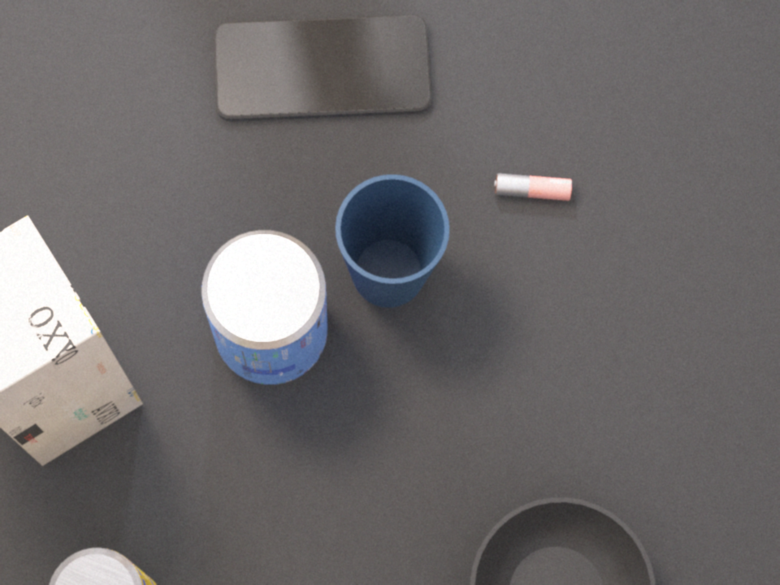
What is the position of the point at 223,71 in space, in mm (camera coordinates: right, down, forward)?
(-113, -151, 1150)

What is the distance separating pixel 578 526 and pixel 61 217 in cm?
39.7

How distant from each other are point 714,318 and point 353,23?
317 millimetres

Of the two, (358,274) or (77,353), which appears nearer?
(77,353)

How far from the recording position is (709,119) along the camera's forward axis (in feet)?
3.80

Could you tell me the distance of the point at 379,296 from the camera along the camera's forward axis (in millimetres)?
1079

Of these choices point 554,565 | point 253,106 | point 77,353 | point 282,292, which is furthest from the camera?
point 253,106

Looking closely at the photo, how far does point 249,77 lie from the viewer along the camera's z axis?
3.770 feet

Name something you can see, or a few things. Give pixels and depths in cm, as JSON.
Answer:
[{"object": "cup", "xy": [392, 237], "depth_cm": 112.2}]

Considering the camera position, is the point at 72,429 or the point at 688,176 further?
the point at 688,176

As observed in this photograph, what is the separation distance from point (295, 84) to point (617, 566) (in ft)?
1.27

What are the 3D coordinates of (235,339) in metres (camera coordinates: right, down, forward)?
(-0.092, 0.028, 1.000)

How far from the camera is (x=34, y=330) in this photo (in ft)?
2.96

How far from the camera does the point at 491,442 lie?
1097 mm

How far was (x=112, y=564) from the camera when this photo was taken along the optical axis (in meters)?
0.94

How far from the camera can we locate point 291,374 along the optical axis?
108.1 cm

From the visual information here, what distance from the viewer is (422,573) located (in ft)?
3.53

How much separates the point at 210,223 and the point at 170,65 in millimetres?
117
